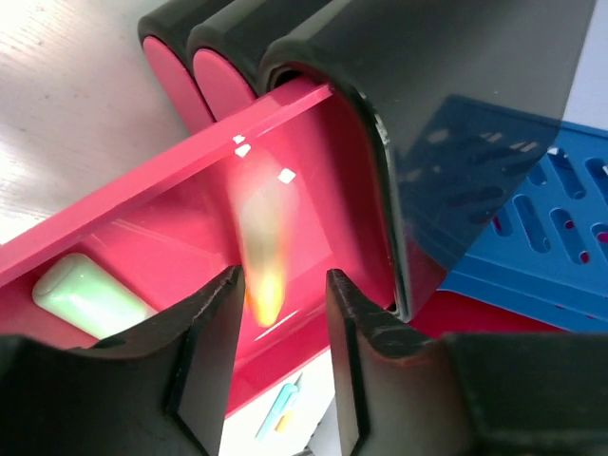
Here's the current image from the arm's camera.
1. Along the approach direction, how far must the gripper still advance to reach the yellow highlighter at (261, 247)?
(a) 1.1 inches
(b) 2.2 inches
a
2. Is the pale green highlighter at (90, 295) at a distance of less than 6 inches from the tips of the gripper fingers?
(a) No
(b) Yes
b
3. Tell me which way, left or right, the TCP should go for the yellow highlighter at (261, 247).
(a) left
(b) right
a
